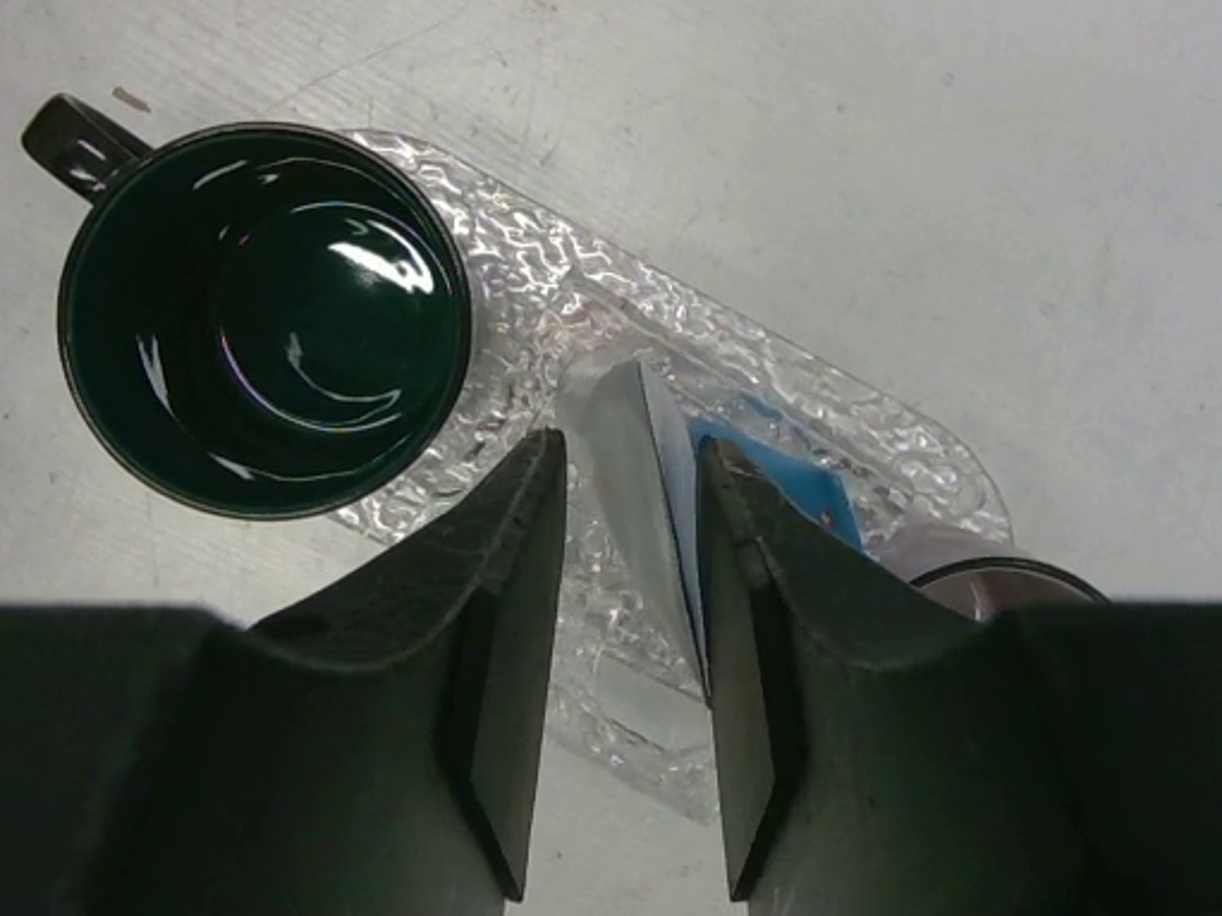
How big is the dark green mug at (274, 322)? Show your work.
Actual size ~ 8.8 cm
Edge pixels: (60, 295), (470, 347)
Size in the image = sqrt((470 - 60)**2 + (347 - 295)**2) = 413 px
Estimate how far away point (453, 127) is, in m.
0.30
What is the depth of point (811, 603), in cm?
8.1
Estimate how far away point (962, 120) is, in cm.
31.7
